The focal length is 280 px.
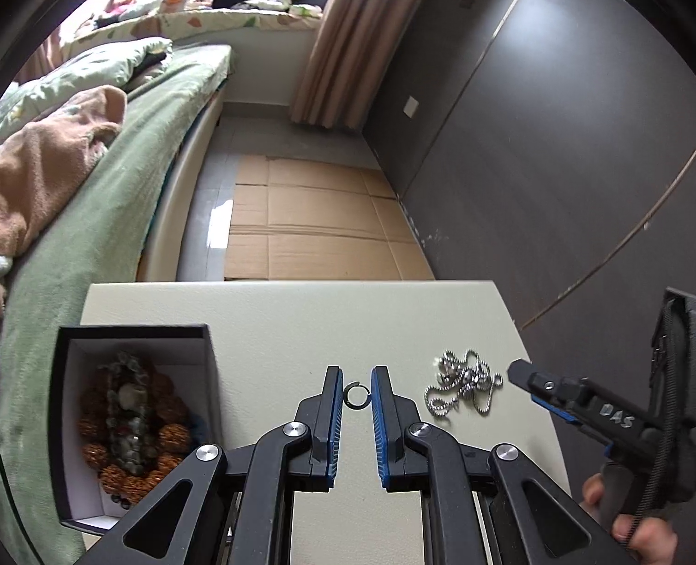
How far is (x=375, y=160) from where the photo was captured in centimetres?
138.1

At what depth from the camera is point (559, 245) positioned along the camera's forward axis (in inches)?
20.54

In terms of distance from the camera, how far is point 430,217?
0.994 meters

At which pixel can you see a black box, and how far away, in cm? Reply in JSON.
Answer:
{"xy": [135, 336], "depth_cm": 12.6}

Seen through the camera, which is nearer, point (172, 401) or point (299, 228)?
point (172, 401)

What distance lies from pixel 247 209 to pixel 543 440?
0.976 metres

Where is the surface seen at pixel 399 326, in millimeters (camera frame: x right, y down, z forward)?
(46, 39, 246)

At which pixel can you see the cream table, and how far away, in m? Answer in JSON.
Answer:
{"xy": [306, 322], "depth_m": 0.222}

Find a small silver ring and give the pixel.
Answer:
[357, 395]

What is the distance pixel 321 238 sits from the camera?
36.32 inches

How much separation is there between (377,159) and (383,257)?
699mm

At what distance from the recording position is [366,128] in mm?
1488

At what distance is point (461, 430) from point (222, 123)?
161.0cm

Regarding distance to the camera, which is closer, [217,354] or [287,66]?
[217,354]

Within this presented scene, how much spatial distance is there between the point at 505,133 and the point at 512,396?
740 millimetres

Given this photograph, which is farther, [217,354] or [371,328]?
[371,328]

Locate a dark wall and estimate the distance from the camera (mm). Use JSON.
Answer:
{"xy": [560, 142], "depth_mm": 481}

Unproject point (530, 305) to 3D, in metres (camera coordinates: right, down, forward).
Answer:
(0.453, 0.051, 0.600)

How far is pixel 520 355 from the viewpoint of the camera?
26.7 cm

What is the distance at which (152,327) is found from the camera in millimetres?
126

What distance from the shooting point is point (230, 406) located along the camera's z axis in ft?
0.541

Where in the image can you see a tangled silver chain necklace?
(463, 386)
